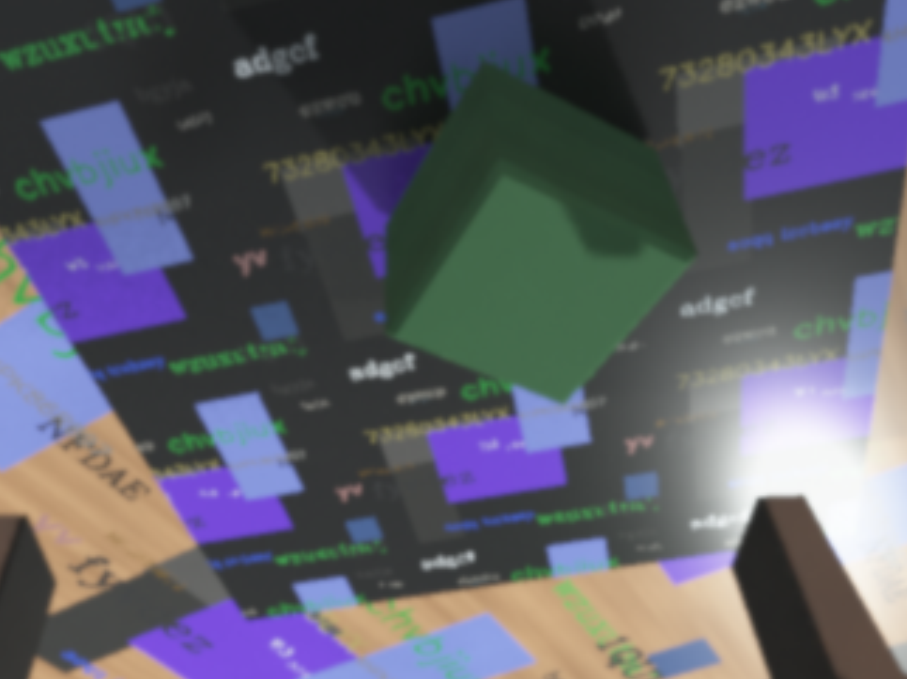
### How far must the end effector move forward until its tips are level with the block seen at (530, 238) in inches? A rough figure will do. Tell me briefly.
About 1 in.

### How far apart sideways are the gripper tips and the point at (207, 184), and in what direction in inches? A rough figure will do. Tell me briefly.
Around 1 in to the left.

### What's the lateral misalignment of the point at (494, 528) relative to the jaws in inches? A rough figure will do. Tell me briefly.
1 in to the right, roughly.

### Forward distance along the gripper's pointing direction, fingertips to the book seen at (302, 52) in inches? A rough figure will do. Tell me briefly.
About 2 in along the axis.

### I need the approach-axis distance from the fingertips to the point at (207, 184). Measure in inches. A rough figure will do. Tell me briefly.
2 in or so.

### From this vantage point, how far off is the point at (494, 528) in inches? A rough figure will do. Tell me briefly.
Looks like 8 in.

